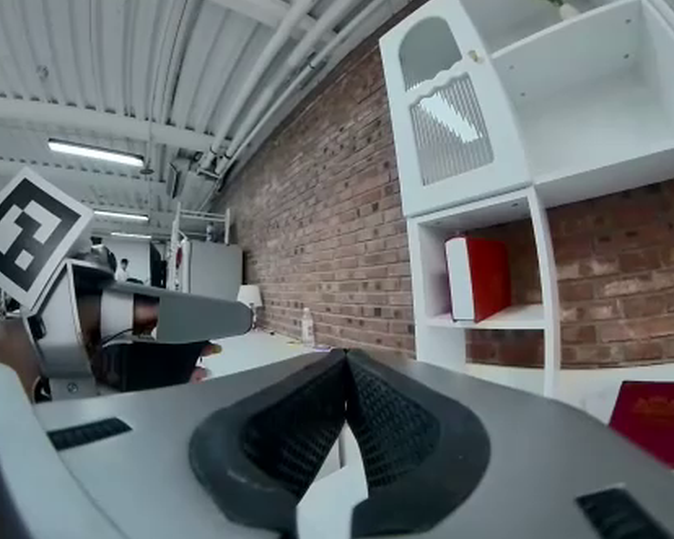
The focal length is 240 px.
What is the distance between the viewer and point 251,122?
1.869 m

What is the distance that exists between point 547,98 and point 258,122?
2.136m

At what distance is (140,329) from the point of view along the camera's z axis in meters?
0.126

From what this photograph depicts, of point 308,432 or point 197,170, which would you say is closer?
point 308,432

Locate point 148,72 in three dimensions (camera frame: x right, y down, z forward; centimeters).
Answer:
(-176.9, -171.6, 148.1)

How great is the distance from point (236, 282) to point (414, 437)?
8.052 feet

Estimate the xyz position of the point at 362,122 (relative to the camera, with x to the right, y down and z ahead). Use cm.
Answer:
(13.3, -77.1, 114.5)

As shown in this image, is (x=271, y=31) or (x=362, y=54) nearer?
(x=362, y=54)

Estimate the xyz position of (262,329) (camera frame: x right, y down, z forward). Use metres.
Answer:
(-0.611, 0.508, 2.014)

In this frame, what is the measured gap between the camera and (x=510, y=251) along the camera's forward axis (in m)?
0.636

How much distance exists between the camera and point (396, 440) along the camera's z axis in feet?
0.257

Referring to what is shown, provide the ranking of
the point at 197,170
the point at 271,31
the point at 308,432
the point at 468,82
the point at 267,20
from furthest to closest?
the point at 197,170
the point at 271,31
the point at 267,20
the point at 468,82
the point at 308,432

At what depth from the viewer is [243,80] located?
1.777 m

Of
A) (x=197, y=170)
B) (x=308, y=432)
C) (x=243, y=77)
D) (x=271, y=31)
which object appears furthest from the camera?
(x=197, y=170)

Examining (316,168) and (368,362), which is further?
(316,168)

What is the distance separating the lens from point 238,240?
2.704m

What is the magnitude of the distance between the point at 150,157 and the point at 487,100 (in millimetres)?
3634

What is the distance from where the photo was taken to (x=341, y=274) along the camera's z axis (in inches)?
50.43

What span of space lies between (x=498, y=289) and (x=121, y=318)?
2.137 ft

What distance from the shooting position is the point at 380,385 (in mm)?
90

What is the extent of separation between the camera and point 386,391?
8.6cm

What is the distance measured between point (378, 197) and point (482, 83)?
27.30 inches

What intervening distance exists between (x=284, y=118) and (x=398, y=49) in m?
1.676
